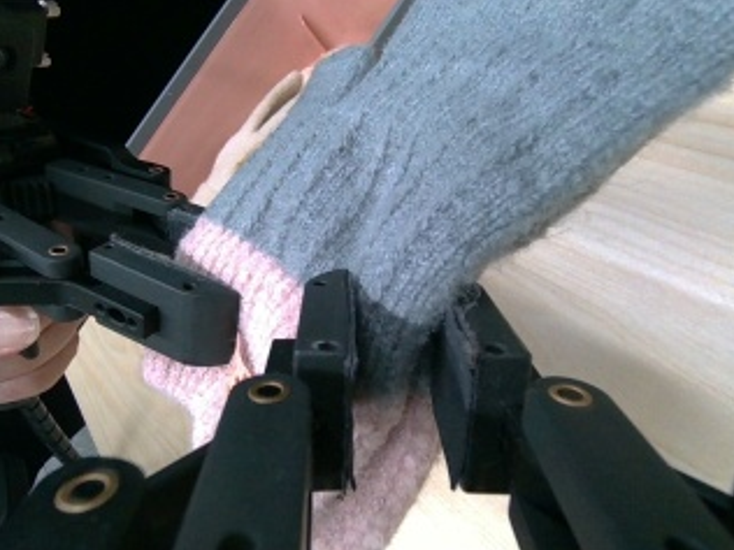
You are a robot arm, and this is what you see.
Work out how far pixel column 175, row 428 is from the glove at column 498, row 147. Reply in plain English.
From pixel column 175, row 428 to the glove at column 498, row 147 it is 330 millimeters.
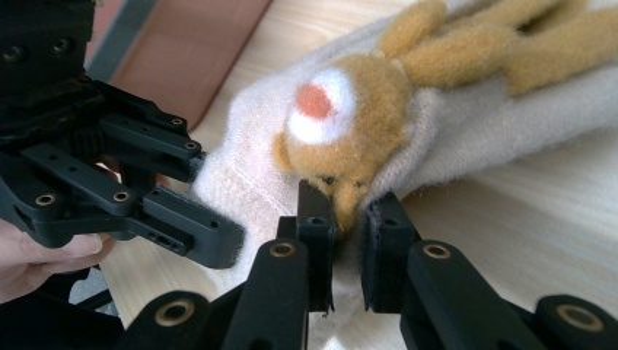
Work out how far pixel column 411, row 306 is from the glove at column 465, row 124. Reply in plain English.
From pixel column 411, row 306 to the glove at column 465, row 124 it is 55 millimeters.
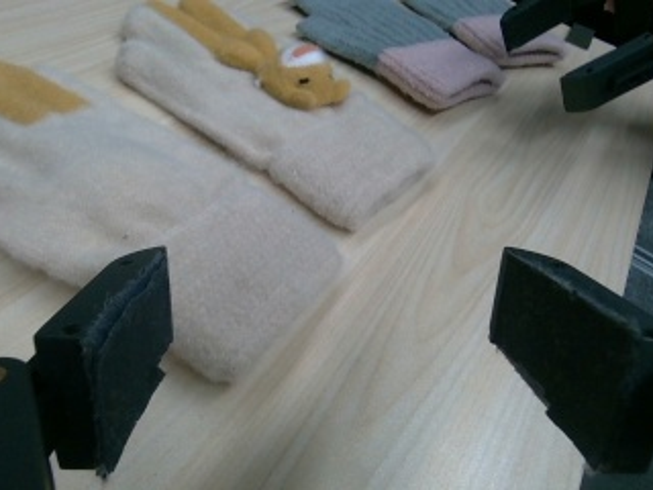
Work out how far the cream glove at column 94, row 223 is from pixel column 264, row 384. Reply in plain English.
From the cream glove at column 94, row 223 to pixel column 264, row 384 it is 83 millimeters.
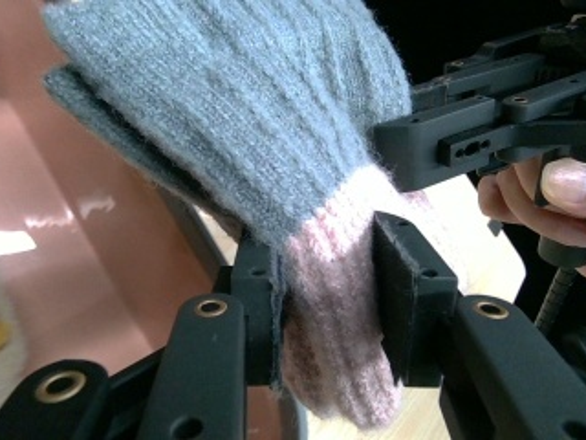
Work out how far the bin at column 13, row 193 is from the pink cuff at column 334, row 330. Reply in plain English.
From the bin at column 13, row 193 to the pink cuff at column 334, row 330 it is 205 millimeters.
